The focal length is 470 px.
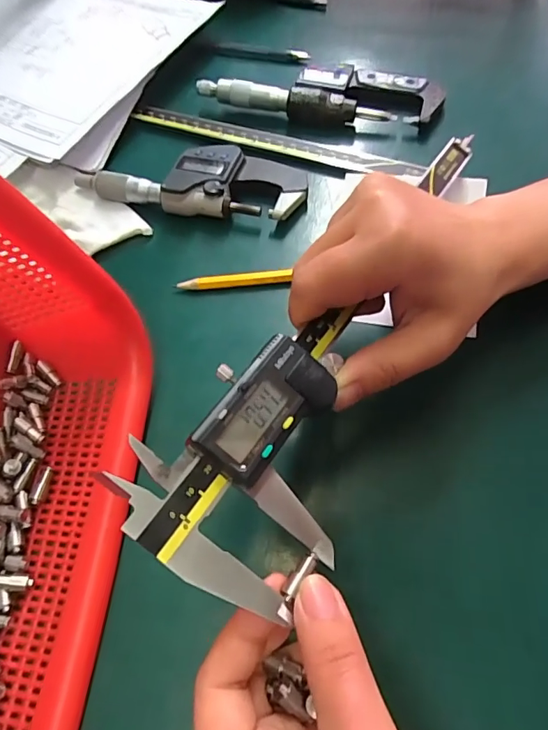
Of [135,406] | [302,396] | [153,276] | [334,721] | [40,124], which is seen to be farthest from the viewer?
[40,124]

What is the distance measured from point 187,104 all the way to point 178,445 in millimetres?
285

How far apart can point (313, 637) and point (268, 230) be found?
0.249 m

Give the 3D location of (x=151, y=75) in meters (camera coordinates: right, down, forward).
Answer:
(-0.095, -0.225, 0.366)

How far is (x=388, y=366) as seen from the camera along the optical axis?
0.196 meters

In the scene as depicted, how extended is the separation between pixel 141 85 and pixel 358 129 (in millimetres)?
168

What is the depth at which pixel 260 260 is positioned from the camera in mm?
307

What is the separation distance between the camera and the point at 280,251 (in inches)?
12.26

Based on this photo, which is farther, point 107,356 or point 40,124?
point 40,124

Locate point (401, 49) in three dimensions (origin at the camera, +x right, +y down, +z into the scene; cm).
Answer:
(10.4, -25.8, 38.3)

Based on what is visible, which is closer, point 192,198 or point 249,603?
point 249,603

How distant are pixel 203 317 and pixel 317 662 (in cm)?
19.9

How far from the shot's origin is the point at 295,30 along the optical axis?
1.374ft

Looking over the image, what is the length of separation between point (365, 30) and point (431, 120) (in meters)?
0.130

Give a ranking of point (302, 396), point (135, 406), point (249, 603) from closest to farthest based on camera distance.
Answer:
point (249, 603), point (302, 396), point (135, 406)

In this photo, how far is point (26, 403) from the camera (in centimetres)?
25.8

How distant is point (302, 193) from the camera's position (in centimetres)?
31.6

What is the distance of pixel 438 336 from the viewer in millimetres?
198

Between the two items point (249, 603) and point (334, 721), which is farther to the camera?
point (249, 603)

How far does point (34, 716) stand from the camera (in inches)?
8.20

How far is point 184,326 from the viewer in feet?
0.948

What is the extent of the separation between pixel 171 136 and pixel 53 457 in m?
0.253

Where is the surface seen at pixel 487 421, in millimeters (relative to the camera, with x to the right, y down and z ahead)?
(119, 31, 262)
